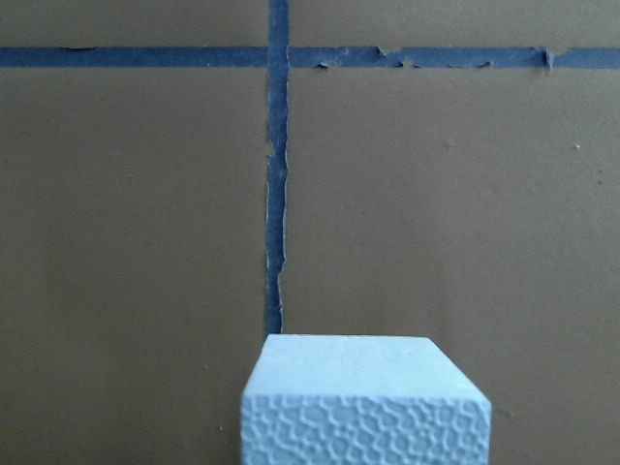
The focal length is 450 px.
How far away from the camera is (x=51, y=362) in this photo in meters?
0.212

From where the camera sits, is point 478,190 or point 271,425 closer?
point 271,425

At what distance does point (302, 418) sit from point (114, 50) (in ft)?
0.645

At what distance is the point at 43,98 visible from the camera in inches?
8.50

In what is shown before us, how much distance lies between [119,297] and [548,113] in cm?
22.1

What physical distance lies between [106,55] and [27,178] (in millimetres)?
70

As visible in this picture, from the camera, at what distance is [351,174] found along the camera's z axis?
0.212 meters

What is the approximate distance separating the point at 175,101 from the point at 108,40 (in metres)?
0.045

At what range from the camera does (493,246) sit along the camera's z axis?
0.210 meters

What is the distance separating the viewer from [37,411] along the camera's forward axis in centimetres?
21.2

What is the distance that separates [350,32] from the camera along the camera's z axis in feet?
0.702

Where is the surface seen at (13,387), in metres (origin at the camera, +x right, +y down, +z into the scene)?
(-0.142, 0.074, 0.212)

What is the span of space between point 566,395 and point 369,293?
10.2 cm

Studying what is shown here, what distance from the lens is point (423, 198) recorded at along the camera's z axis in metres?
0.211

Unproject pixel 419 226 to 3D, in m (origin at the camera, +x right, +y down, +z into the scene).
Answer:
(0.051, -0.002, 0.211)

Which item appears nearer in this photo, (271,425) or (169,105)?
(271,425)

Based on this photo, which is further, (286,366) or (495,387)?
(495,387)

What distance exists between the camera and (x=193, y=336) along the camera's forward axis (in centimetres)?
21.1

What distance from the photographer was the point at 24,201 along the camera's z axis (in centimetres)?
21.5

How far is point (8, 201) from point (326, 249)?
15.5cm

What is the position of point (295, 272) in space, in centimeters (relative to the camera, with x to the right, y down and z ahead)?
(-0.7, 2.0, 21.1)
